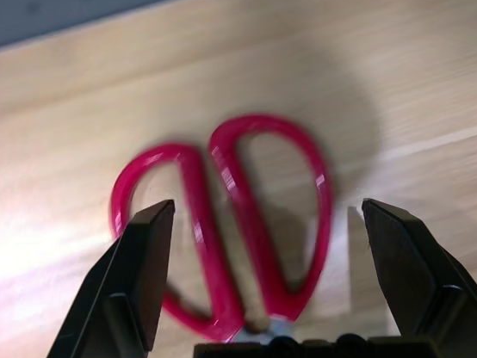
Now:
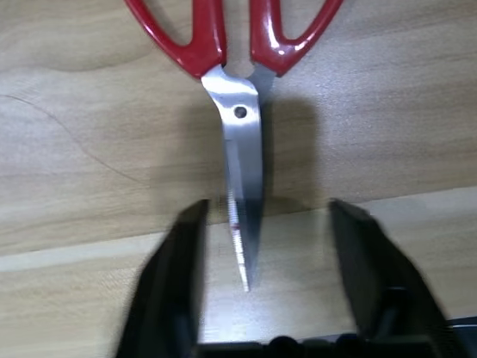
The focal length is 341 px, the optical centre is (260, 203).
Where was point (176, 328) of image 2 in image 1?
on the gripper
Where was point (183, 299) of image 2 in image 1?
on the gripper
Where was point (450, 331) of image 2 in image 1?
on the gripper
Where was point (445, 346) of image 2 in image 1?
on the gripper
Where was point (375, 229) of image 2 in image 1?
on the gripper
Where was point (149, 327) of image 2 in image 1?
on the gripper
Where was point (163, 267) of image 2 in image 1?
on the gripper
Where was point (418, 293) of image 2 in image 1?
on the gripper
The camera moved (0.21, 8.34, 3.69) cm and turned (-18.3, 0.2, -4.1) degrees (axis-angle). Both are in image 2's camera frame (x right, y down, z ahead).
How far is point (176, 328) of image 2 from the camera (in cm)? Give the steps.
Match in image 1: it moves with the camera, so can't triangulate
Depth ≈ 8.2 cm
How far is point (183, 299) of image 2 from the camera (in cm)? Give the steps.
Match in image 1: it moves with the camera, so can't triangulate
Depth ≈ 8.3 cm
